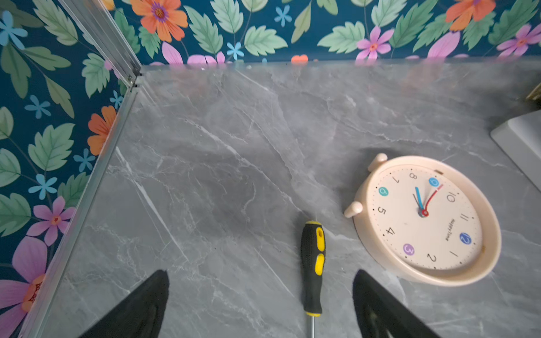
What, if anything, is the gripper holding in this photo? Nothing
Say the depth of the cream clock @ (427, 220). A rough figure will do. around 0.21 metres
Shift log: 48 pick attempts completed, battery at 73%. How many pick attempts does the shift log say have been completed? The log says 48 pick attempts have been completed.
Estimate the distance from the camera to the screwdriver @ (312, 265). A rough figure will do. around 0.20 metres
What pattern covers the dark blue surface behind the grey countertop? It has a pattern of colourful flowers and green leaves.
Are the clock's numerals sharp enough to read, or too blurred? Sharp enough to read
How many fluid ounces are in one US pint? 16 fluid ounces
